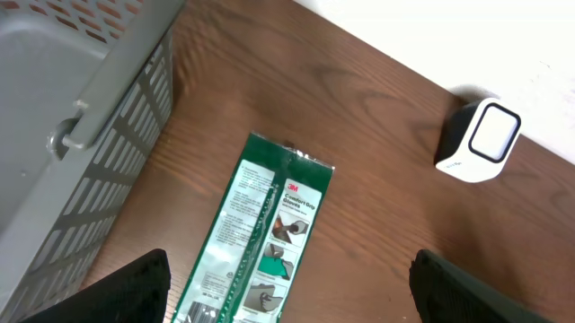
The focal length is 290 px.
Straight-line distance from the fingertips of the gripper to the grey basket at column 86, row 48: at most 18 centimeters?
no
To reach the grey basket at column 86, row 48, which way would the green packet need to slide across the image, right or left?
left
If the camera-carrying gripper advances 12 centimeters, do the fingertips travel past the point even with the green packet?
no
